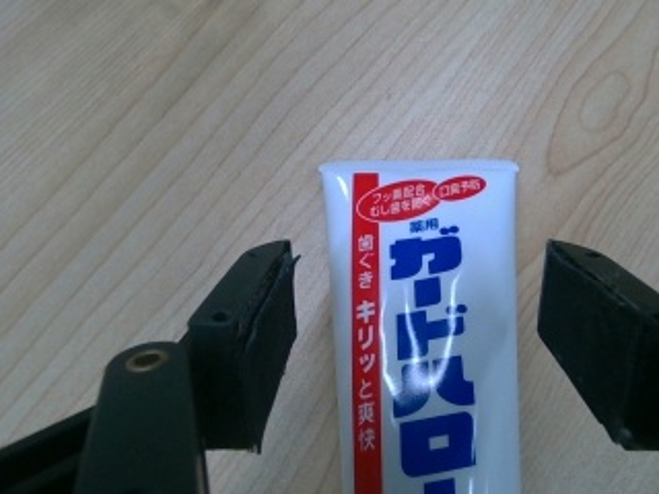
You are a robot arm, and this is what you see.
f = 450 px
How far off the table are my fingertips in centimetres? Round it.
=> Around 3 cm
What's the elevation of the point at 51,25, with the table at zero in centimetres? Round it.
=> Around 0 cm
